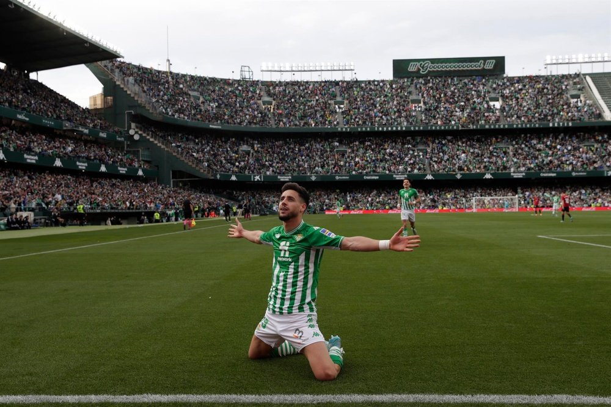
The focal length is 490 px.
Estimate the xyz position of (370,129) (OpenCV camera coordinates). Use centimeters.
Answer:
(912, -1036, 6938)

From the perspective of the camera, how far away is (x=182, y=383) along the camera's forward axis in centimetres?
433

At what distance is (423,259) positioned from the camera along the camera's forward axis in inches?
509

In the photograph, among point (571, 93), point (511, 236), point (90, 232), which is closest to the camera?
point (511, 236)

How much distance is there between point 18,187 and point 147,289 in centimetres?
3385

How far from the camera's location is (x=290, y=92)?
254 feet

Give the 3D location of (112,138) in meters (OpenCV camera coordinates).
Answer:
(-21.55, -7.31, 55.31)

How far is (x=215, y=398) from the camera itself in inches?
156

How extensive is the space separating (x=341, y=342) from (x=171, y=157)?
190 feet

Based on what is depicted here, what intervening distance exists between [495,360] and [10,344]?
525 cm

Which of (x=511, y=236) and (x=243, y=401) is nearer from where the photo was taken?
(x=243, y=401)

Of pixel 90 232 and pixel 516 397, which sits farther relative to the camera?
pixel 90 232

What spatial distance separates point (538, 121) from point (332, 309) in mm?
69219

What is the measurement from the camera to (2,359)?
5043 mm

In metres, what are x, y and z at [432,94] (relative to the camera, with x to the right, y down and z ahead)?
(19.07, -16.28, 74.06)

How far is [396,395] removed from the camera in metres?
3.99

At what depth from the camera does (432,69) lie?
77250 millimetres

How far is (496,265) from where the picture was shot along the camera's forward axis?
1165 cm

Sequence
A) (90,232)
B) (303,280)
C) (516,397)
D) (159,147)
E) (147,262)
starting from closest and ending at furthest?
(516,397)
(303,280)
(147,262)
(90,232)
(159,147)

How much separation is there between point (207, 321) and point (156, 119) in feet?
191

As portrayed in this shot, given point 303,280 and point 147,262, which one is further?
point 147,262

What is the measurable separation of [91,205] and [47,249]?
24.6 metres

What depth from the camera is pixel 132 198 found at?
153 ft
